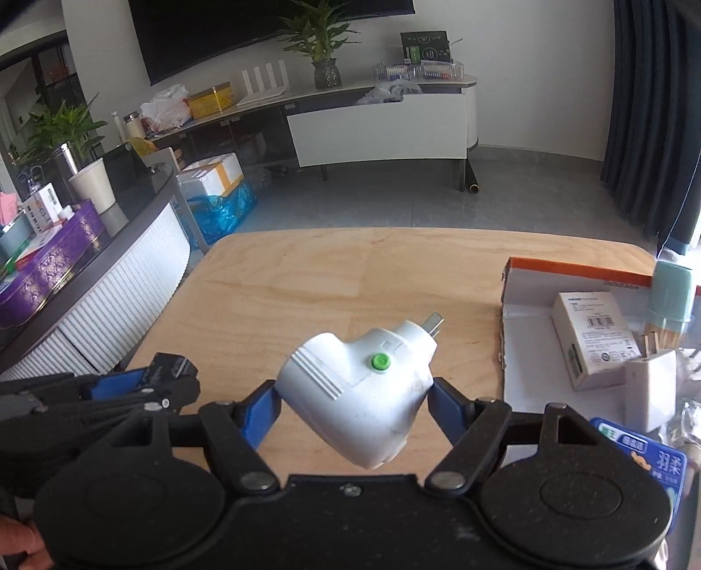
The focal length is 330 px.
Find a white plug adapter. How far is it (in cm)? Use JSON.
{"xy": [359, 386], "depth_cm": 11.3}
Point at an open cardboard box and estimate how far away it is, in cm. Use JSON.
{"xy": [526, 298], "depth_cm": 25.0}
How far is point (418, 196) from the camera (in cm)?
120.2
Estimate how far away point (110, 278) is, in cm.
45.3
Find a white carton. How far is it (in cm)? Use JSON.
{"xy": [592, 338], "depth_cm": 19.1}
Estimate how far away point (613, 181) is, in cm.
101.8
